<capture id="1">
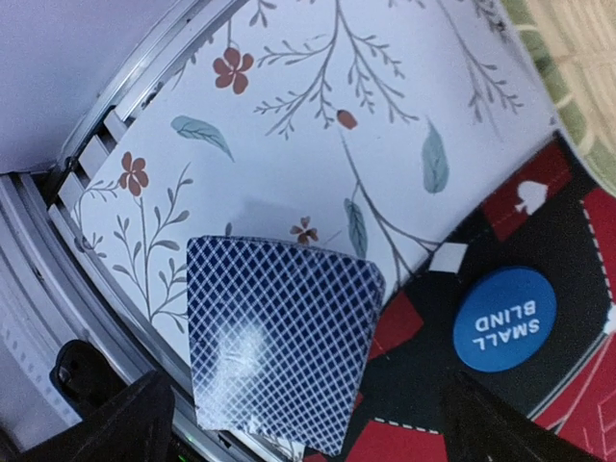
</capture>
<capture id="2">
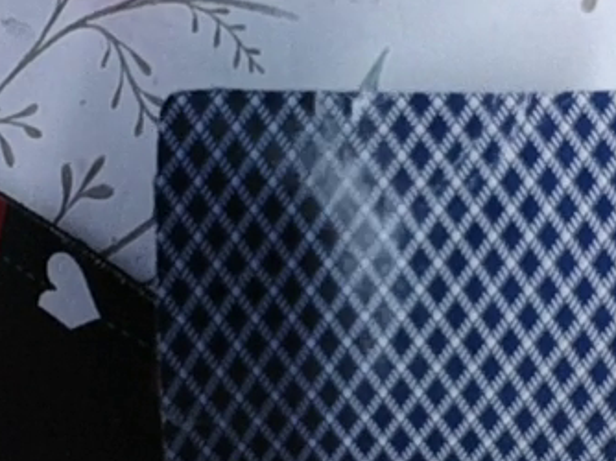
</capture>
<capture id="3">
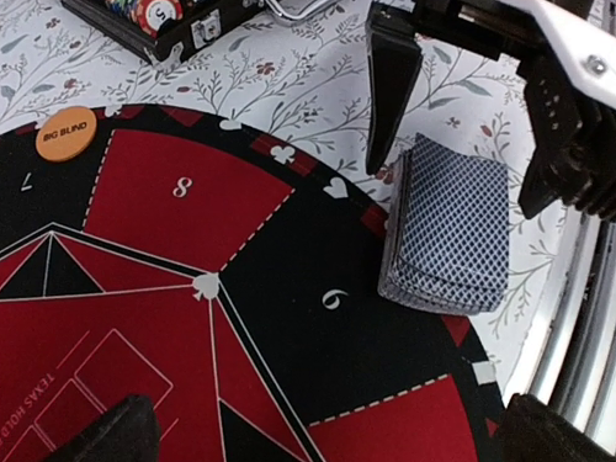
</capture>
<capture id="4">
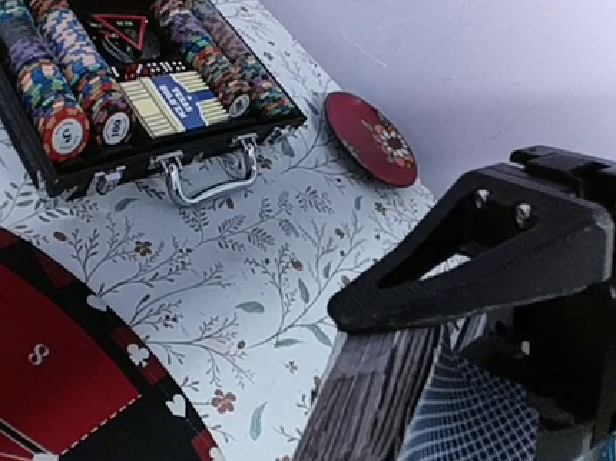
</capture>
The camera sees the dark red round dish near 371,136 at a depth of 641 millimeters.
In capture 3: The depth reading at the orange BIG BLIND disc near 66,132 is 254 millimeters.
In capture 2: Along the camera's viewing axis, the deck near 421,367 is 66 millimeters out.
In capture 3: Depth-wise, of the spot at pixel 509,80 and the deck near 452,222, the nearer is the deck near 452,222.
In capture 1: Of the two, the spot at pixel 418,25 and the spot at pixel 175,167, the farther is the spot at pixel 175,167.
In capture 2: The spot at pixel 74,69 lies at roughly 111 millimeters from the camera.
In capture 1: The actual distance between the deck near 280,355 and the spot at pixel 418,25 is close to 129 millimeters.
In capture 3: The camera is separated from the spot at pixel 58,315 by 204 millimeters.
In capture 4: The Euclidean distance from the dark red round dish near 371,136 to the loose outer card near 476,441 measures 560 millimeters.
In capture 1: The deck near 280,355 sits 106 millimeters from the camera.
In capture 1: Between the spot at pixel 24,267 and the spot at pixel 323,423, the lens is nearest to the spot at pixel 323,423.
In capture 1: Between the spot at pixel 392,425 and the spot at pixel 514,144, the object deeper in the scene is the spot at pixel 392,425.
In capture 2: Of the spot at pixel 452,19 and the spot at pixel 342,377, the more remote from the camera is the spot at pixel 452,19.
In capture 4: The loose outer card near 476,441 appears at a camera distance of 112 millimeters.
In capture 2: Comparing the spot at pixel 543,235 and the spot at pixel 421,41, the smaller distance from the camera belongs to the spot at pixel 543,235.
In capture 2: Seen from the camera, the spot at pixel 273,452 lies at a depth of 70 millimeters.
